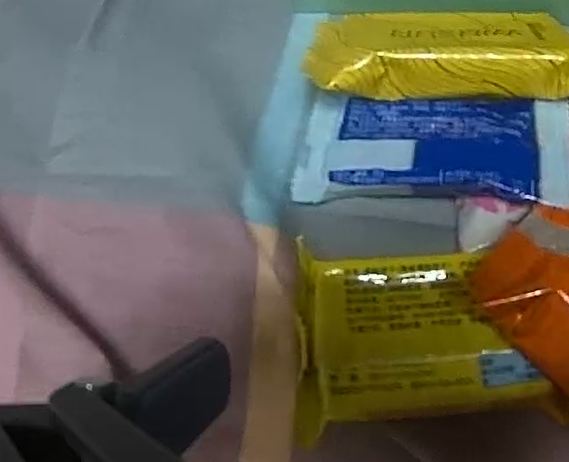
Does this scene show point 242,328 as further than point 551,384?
Yes

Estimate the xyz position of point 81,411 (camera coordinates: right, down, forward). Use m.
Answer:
(-0.031, 0.027, 0.091)

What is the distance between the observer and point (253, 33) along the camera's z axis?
273 millimetres

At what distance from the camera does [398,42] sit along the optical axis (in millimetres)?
225

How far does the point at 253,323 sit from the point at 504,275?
0.282 feet

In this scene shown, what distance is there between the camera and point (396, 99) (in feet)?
0.747

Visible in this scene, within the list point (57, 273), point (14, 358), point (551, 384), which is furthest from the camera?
point (57, 273)

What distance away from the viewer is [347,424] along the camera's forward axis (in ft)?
0.647

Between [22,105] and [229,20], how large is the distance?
0.329 ft

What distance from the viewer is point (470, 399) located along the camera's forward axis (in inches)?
7.04

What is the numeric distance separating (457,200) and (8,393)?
6.80 inches

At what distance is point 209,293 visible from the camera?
0.223 meters

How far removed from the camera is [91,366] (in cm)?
20.6

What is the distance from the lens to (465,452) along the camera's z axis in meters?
0.188

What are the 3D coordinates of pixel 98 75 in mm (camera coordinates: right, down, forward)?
(-83, -65, 269)

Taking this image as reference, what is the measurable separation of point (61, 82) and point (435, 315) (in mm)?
188

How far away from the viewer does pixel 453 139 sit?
216 millimetres

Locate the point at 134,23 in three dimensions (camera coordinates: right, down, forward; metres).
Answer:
(-0.071, -0.091, 0.280)

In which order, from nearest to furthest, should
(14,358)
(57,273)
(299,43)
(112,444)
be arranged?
(112,444), (14,358), (57,273), (299,43)

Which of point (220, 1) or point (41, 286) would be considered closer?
point (41, 286)

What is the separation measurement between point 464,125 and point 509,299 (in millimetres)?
73

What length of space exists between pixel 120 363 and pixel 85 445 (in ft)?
0.448

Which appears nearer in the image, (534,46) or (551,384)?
(551,384)
